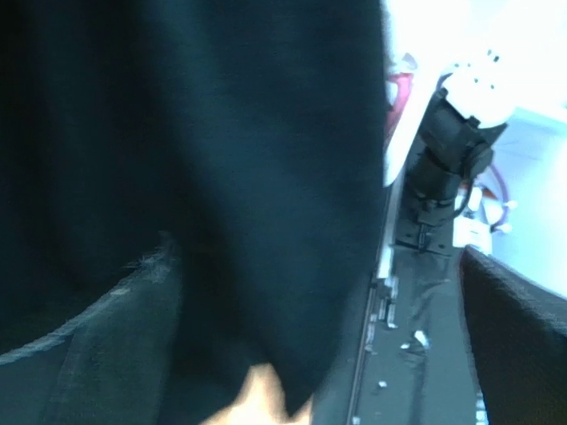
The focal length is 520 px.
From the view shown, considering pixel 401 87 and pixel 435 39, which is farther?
pixel 435 39

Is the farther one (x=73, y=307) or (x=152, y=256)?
(x=152, y=256)

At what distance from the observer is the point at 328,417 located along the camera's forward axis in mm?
472

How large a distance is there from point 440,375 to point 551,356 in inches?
17.89

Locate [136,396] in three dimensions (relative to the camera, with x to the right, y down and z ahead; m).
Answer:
(-0.031, 0.039, 0.115)

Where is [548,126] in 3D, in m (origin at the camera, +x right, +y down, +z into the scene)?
(0.429, -0.139, 0.803)

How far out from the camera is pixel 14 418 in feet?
0.236

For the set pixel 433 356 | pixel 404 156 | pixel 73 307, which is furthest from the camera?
pixel 404 156

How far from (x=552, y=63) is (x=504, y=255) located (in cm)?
40.4

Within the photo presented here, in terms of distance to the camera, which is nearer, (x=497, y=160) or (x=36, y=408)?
(x=36, y=408)

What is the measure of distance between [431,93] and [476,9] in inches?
11.03

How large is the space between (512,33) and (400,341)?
12.46 inches

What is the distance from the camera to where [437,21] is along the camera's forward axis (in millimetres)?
673

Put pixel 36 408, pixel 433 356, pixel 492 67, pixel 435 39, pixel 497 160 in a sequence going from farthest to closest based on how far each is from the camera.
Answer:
pixel 497 160
pixel 435 39
pixel 433 356
pixel 492 67
pixel 36 408

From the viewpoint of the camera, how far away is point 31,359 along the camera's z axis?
0.249 ft

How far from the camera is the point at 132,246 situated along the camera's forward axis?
0.559 ft

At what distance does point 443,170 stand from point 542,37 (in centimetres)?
19.2

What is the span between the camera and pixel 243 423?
17.78 inches

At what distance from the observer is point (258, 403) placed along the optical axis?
46.4cm

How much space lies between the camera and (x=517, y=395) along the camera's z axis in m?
0.101

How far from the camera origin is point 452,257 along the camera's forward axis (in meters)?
0.595

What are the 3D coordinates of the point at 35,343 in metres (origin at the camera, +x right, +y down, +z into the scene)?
(-0.037, 0.019, 0.081)

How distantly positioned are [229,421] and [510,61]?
412mm
